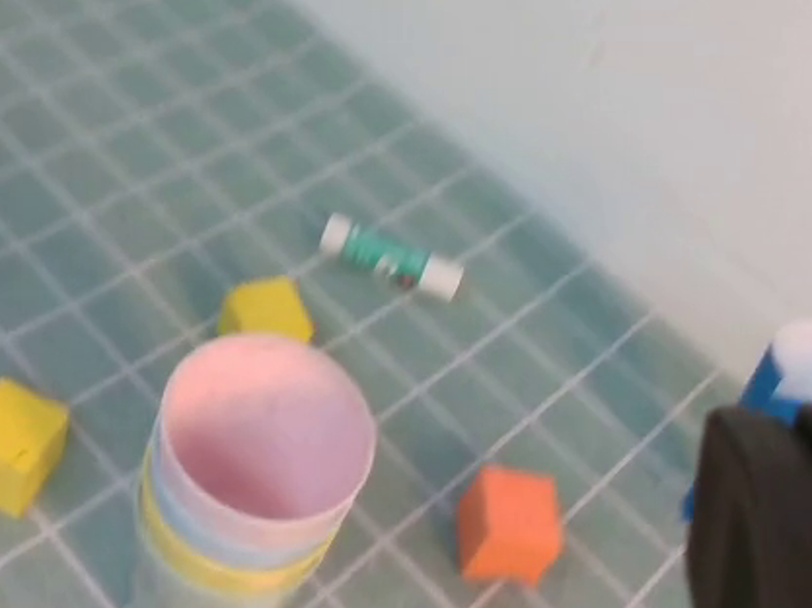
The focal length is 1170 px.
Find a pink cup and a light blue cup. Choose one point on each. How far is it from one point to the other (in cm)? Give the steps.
Pink cup: at (265, 433), depth ≈ 45.9 cm
Light blue cup: at (244, 558), depth ≈ 41.7 cm
Offset in the image plane ≈ 3.5 cm
Depth offset = 45.9 − 41.7 = 4.2 cm
Total distance = √(offset in the image plane² + depth offset²) = √(3.5² + 4.2²) = 5.5 cm
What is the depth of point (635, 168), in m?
0.680
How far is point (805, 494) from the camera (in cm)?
9.3
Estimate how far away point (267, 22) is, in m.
0.806
